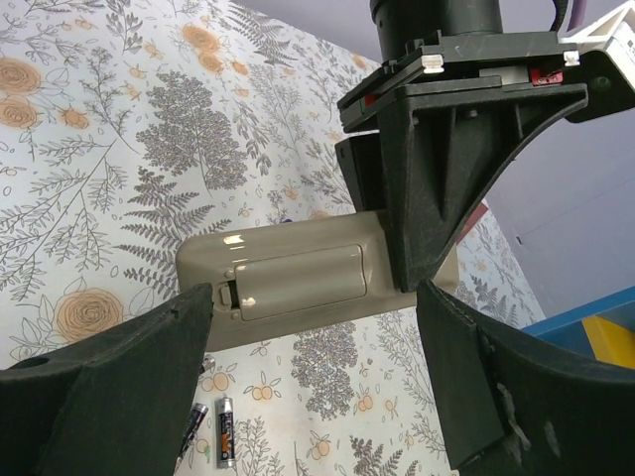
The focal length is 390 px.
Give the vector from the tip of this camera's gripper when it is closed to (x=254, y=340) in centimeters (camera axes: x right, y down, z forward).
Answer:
(-2.6, 2.3, 1.7)

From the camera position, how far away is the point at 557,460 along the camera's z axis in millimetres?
66

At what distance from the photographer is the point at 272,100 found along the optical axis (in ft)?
1.581

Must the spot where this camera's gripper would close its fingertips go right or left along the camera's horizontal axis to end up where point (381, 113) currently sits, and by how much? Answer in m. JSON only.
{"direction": "right", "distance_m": 0.028}

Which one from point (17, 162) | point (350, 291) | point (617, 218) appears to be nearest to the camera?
point (350, 291)

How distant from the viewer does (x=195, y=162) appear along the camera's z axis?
0.369 meters

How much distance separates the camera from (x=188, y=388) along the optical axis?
0.121 metres

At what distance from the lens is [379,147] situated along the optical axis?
0.198 metres

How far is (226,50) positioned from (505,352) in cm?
50.4

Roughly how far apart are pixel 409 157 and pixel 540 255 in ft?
1.870

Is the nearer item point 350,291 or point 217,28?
point 350,291

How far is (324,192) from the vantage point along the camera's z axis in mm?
447

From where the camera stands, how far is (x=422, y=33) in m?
0.169

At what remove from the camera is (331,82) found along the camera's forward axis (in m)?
0.585

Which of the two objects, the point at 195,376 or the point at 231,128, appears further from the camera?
the point at 231,128

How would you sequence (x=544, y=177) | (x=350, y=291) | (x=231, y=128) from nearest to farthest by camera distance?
(x=350, y=291)
(x=231, y=128)
(x=544, y=177)

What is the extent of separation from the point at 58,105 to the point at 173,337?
30.9 cm

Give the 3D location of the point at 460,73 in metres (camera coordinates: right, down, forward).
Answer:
(0.059, -0.070, 0.161)

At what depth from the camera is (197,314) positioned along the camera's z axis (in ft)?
0.429

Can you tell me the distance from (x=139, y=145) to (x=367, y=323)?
0.268 m

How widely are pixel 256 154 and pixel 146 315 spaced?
0.331m

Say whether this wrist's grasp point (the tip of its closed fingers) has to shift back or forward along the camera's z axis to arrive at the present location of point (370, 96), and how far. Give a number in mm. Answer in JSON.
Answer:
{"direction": "forward", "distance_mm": 23}

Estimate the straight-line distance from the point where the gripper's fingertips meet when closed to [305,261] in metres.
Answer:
0.019

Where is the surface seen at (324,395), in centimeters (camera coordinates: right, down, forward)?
(0.6, 12.5, 31.8)

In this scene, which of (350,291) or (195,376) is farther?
(350,291)

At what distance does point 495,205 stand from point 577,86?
1.814 ft

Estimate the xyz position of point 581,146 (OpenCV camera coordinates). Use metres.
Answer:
(0.397, -0.144, 0.579)
